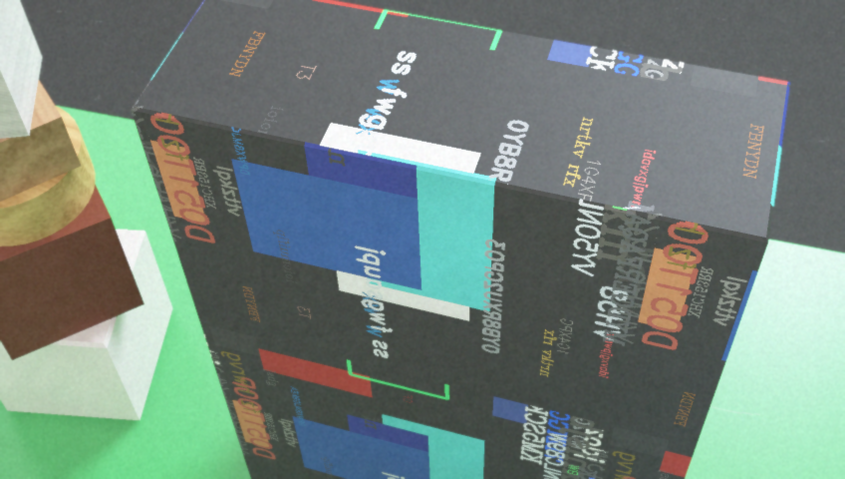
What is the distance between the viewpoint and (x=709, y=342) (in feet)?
0.951

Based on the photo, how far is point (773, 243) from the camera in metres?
0.531

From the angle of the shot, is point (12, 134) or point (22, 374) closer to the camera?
point (12, 134)

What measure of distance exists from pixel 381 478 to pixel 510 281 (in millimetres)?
150

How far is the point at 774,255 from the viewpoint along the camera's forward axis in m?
0.526

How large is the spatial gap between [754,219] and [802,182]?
3.911 feet

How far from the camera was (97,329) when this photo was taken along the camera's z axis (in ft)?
1.429

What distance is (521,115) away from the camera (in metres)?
0.282

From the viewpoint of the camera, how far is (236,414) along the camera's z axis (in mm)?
411

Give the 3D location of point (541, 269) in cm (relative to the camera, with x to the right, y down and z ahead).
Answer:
(3.2, 0.8, 28.8)

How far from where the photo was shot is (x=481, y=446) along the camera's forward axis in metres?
0.372

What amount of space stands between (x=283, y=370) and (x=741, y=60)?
1287 mm

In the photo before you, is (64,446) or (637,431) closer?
(637,431)

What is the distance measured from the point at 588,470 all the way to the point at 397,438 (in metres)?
0.069

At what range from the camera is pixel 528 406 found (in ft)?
1.125

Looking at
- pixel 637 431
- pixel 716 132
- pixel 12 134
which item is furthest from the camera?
pixel 12 134

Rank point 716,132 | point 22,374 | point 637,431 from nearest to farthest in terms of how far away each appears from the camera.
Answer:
point 716,132, point 637,431, point 22,374

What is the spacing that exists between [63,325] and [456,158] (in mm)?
223

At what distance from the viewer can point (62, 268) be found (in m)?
0.406

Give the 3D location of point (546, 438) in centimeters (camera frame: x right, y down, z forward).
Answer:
(4.1, 6.5, 35.5)

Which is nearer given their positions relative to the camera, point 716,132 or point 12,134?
point 716,132

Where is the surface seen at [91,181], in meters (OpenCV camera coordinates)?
(-0.124, -0.022, 0.406)

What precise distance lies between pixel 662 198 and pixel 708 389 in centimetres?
7.2
